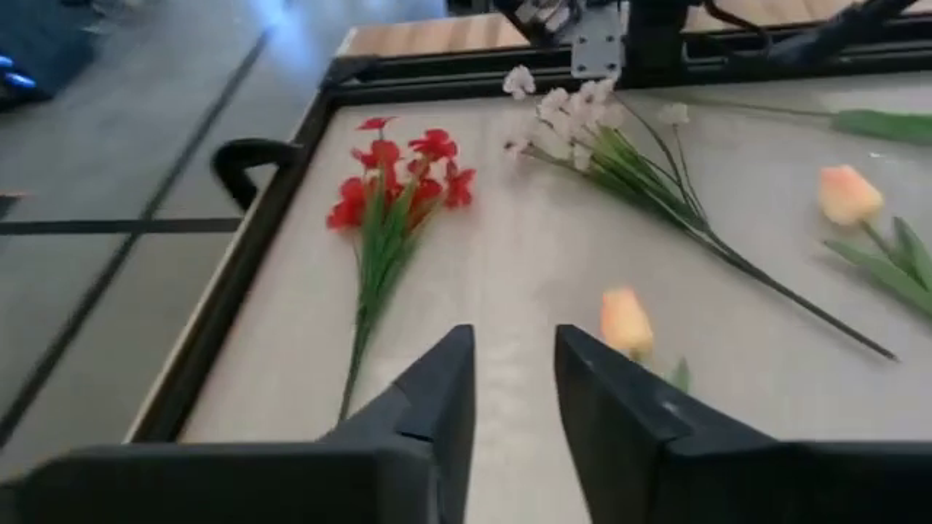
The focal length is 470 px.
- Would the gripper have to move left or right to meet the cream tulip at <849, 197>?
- right
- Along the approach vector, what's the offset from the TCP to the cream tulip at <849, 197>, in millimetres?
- 255 millimetres
